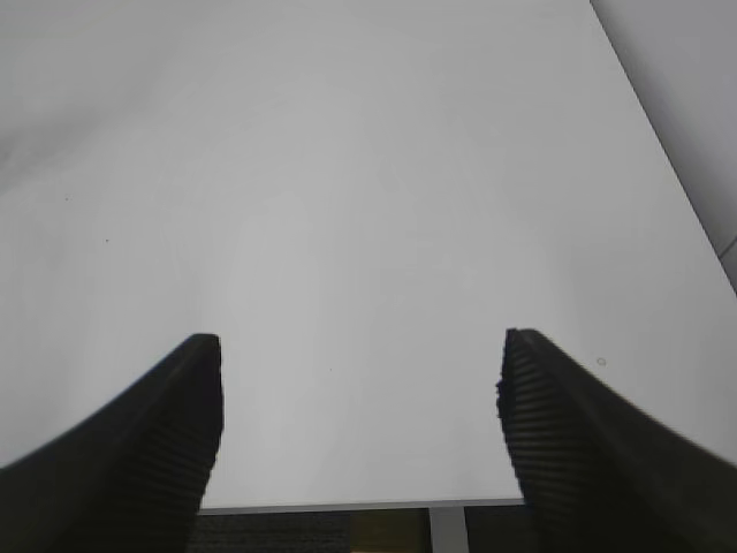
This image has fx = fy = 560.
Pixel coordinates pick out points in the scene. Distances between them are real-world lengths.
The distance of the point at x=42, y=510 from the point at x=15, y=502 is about 0.4 centimetres.
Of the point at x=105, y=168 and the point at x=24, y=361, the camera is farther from the point at x=105, y=168.
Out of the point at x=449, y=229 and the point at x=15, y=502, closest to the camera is the point at x=15, y=502.
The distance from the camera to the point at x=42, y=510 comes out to 6.3 centimetres.
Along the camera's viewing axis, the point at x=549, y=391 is 9.5 centimetres out.
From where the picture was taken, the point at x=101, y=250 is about 42.6 centimetres away.
